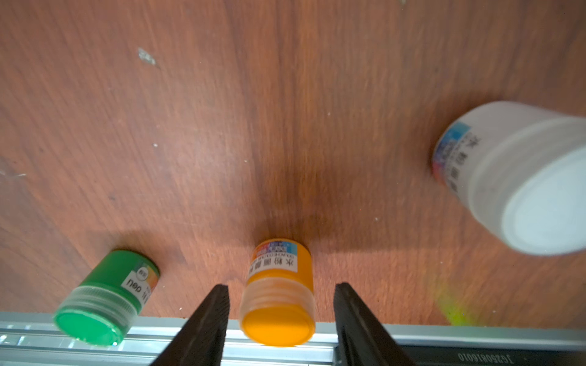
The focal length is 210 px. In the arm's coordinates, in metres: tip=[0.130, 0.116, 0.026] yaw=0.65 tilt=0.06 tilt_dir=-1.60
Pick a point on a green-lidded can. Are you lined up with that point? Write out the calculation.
Green-lidded can: at (96, 314)
Going straight down, the gripper lands at: (286, 297)
Offset right in the picture: about -0.086 m
Offset up in the picture: about -0.006 m
Picture right, in the arm's axes = (cos(yaw), sin(yaw)) = (cos(0.65), sin(0.65)) = (0.796, 0.605)
Picture up, in the arm's axes = (-sin(yaw), cos(yaw)) = (-0.605, 0.796)
Move = offset right * picture right + offset up * picture up = -0.086 * (0.796, 0.605) + (-0.006) * (-0.605, 0.796) = (-0.065, -0.057) m
New position = tip + move = (0.130, 0.116) + (-0.065, -0.057) = (0.065, 0.059) m
Length of the move = sqrt((-0.065)^2 + (-0.057)^2) = 0.086 m
Lined up (within 0.02 m)? 0.086 >= 0.02, so no
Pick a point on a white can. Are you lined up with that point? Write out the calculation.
White can: at (509, 158)
Going straight down, the gripper lands at: (286, 297)
Offset right in the picture: about 0.057 m
Offset up in the picture: about 0.070 m
Picture right, in the arm's axes = (cos(yaw), sin(yaw)) = (cos(0.65), sin(0.65)) = (0.796, 0.605)
Picture up, in the arm's axes = (-sin(yaw), cos(yaw)) = (-0.605, 0.796)
Move = offset right * picture right + offset up * picture up = 0.057 * (0.796, 0.605) + 0.070 * (-0.605, 0.796) = (0.003, 0.090) m
New position = tip + move = (0.130, 0.116) + (0.003, 0.090) = (0.133, 0.206) m
Length of the move = sqrt(0.003^2 + 0.090^2) = 0.090 m
Lined up (within 0.02 m)? 0.090 >= 0.02, so no
